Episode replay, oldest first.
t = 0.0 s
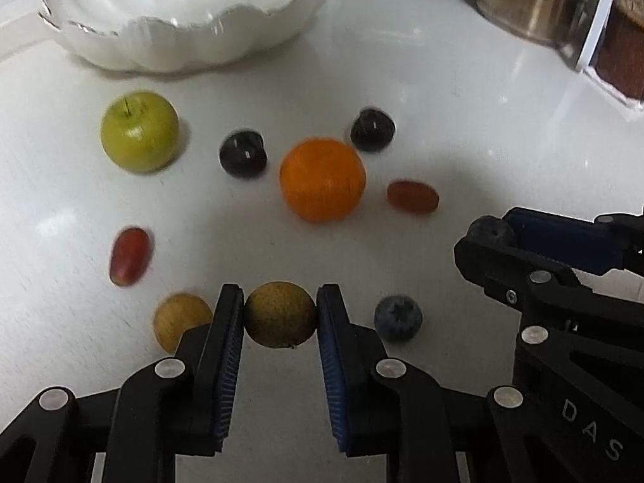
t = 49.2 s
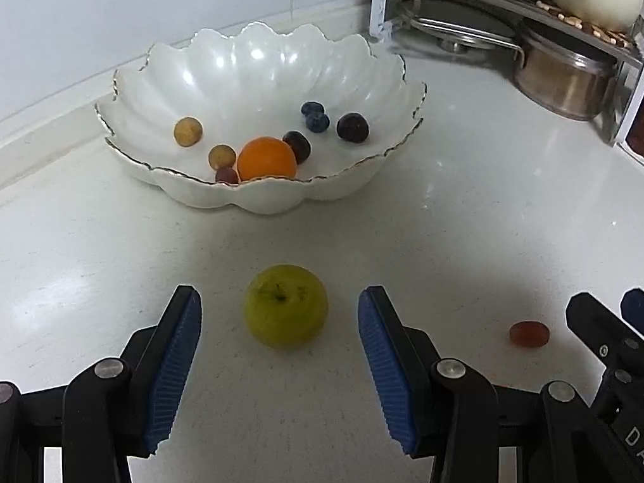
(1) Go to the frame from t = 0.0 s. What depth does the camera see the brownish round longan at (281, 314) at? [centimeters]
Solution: Looks like 11.1 cm.
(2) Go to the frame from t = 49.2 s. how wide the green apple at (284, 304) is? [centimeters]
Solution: 4.6 cm wide.
